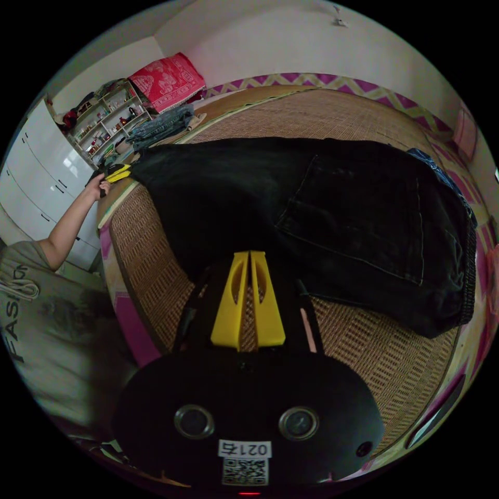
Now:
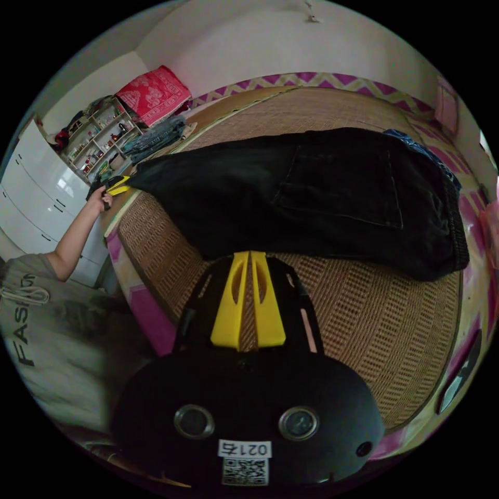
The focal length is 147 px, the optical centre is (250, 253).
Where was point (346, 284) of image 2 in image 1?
[345, 335]
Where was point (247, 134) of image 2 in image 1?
[257, 132]
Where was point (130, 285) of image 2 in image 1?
[116, 289]
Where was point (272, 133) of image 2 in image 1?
[285, 134]
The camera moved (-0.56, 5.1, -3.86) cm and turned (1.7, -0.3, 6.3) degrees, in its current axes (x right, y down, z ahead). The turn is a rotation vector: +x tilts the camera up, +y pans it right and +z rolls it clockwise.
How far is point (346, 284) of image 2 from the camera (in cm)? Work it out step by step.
In image 1: (345, 335)
Lens distortion: too large to triangulate
Estimated depth ≈ 18.3 cm
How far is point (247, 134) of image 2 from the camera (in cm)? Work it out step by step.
In image 1: (257, 132)
Lens distortion: too large to triangulate
Estimated depth ≈ 45.2 cm
